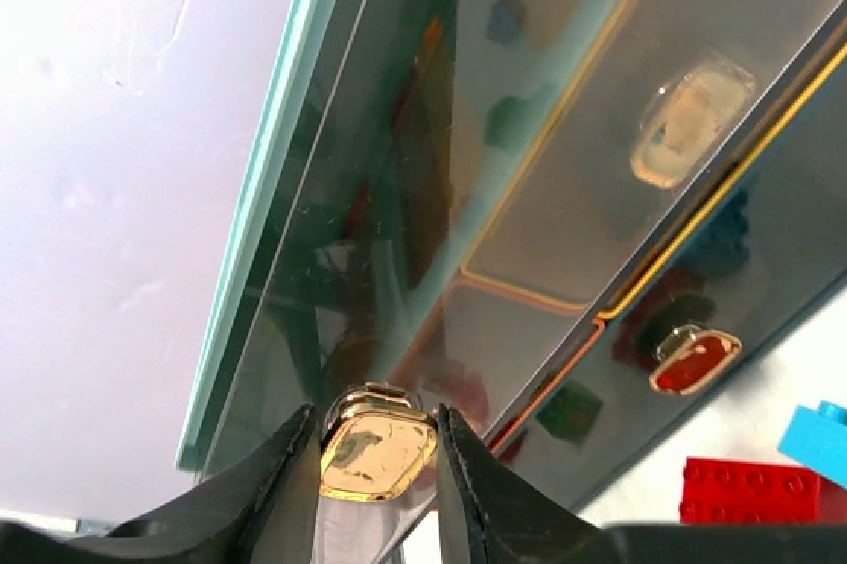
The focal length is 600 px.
Which horizontal direction should the red lego at (727, 491) be moved so that it is in the centre of the image, not off to one side?
Options: right | left
left
What should the robot do to move the red lego at (727, 491) to where the cyan lego at (841, 443) is? Give the distances along the camera's left/right, up/down and forward/back.
Options: right by 0.013 metres, down by 0.028 metres, back by 0.049 metres | right by 0.013 metres, up by 0.028 metres, back by 0.049 metres
right by 0.013 metres, up by 0.028 metres, back by 0.049 metres
